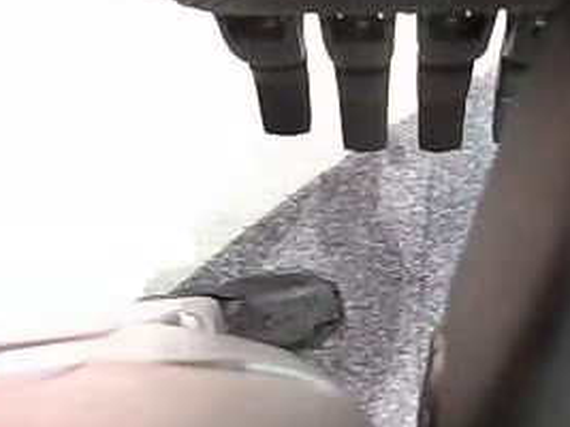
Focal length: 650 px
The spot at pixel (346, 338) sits 63.3 centimetres from the camera.
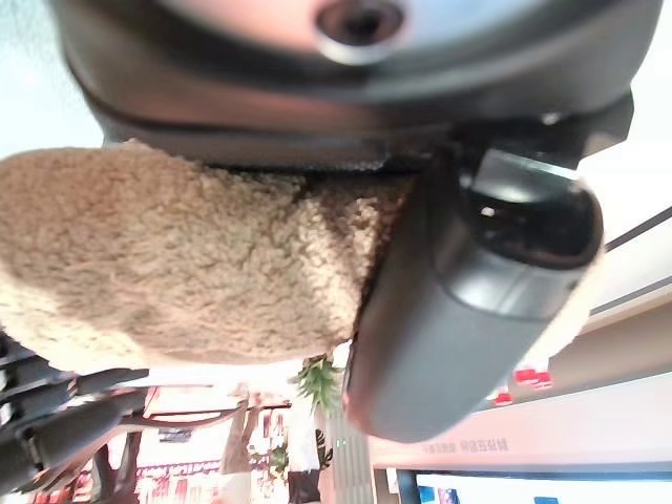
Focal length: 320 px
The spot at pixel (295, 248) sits 7.2 centimetres from the camera.
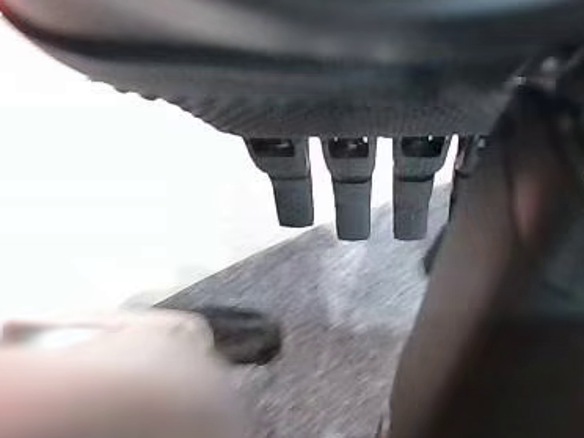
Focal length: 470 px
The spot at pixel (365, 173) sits 15.2 centimetres from the camera.
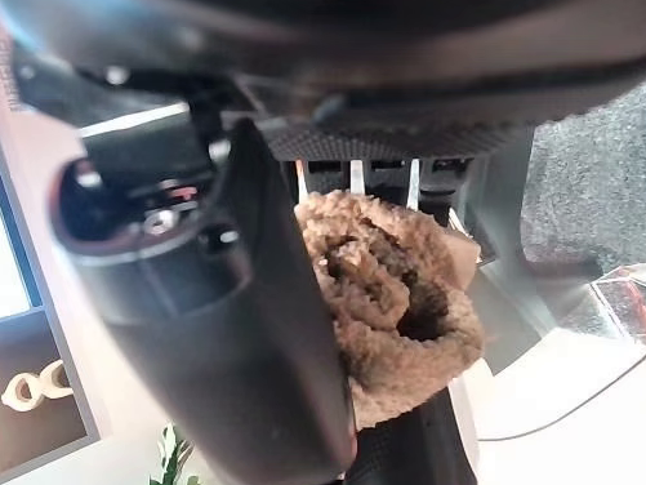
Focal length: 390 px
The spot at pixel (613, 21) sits 4.6 centimetres from the camera.
